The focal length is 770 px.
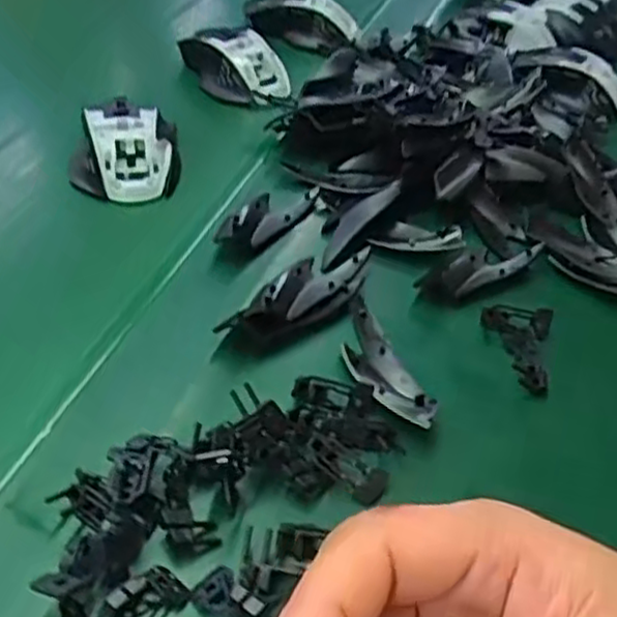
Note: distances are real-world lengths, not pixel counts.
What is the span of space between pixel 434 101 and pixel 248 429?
1.082 feet

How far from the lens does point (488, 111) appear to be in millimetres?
583

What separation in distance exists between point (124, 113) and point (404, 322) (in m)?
0.250

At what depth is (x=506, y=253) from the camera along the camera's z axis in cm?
53.7

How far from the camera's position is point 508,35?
715mm

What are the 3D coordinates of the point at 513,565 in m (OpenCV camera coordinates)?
(0.053, 0.066, 0.199)

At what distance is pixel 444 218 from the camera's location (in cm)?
53.2

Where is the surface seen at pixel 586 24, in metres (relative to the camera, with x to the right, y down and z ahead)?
(0.267, -0.273, 0.744)

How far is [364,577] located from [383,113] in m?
0.425

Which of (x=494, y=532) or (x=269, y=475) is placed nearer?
(x=494, y=532)

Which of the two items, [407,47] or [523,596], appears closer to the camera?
[523,596]

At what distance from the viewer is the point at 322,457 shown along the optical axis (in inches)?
15.12

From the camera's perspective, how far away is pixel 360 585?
0.181 metres

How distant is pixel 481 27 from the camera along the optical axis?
0.740 m

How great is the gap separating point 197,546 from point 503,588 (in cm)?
18.8

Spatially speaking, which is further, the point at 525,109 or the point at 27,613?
the point at 525,109

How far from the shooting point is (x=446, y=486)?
0.410 metres

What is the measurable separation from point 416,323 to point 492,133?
0.186 metres

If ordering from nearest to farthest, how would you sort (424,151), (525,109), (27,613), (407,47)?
(27,613) → (424,151) → (525,109) → (407,47)

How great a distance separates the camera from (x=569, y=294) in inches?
19.65

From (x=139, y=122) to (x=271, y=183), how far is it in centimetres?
10.2

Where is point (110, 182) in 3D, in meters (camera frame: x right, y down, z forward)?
(-0.135, -0.086, 0.522)

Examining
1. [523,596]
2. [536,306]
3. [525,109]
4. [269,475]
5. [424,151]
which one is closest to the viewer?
[523,596]
